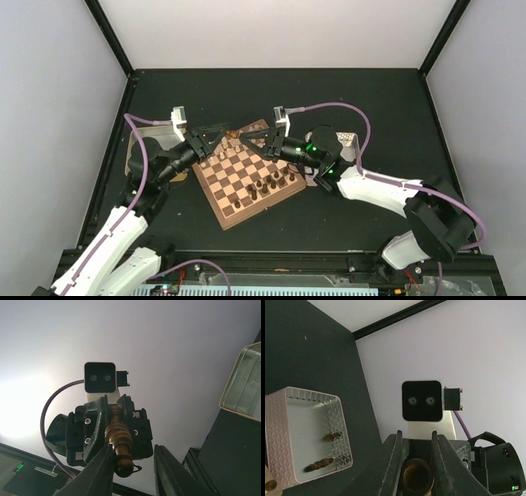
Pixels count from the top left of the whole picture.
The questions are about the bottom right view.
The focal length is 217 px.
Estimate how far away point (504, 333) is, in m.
0.821
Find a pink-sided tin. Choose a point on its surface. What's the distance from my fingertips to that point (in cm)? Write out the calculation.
Where the fingertips would meet: at (417, 445), depth ~ 9.6 cm
Pink-sided tin: at (277, 441), depth ~ 36.1 cm
Forward = object depth - fingertip depth = 36.1 - 9.6 = 26.5 cm
Right of the fingertips ~ -23.5 cm
Down from the fingertips ~ 8.6 cm
Distance = sqrt(forward**2 + right**2 + down**2) = sqrt(26.5**2 + (-23.5)**2 + 8.6**2) = 36.4 cm
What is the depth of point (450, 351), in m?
0.855
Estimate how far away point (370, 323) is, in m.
0.942
